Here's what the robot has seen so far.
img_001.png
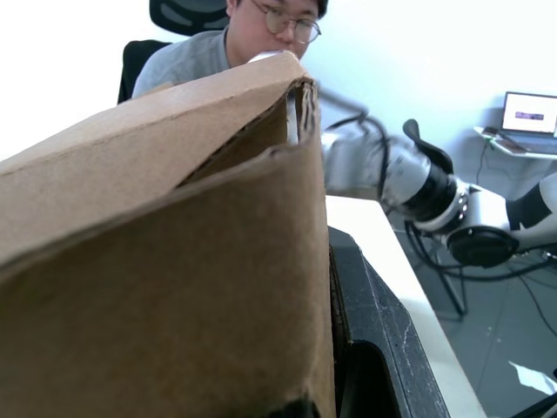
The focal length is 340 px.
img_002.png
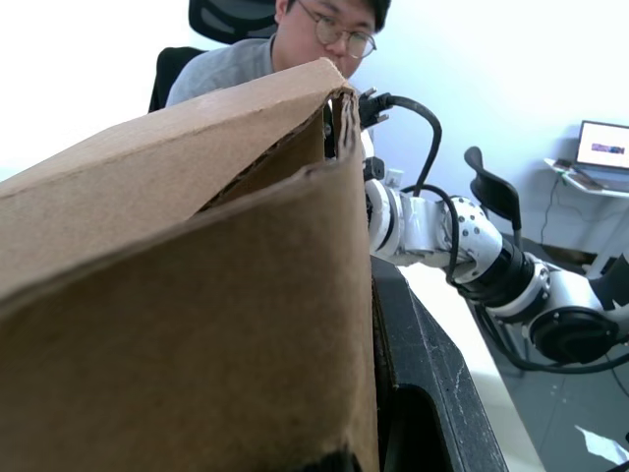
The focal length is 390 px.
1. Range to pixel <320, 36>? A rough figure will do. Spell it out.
Twenty-seven inches.
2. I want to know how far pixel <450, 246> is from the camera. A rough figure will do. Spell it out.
Thirteen inches.
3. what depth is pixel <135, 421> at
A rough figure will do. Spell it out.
Two inches.
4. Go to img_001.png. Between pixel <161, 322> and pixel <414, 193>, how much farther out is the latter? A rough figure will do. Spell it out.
Twelve inches.
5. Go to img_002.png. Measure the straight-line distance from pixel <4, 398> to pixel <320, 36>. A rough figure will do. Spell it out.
Thirty inches.
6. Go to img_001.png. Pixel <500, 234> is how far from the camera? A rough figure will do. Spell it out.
Fourteen inches.
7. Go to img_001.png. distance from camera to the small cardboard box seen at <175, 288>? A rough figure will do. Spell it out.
Two inches.
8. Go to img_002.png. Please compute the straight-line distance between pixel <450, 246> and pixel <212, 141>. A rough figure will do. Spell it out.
Twelve inches.
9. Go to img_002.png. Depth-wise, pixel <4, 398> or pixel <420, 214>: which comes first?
Pixel <4, 398>.
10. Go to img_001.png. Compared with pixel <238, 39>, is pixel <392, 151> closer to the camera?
Yes.
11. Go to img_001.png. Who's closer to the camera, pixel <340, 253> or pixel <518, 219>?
Pixel <340, 253>.
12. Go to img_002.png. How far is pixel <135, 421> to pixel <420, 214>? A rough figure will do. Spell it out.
Eleven inches.
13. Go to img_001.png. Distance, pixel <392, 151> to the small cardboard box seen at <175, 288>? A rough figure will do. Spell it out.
Twelve inches.
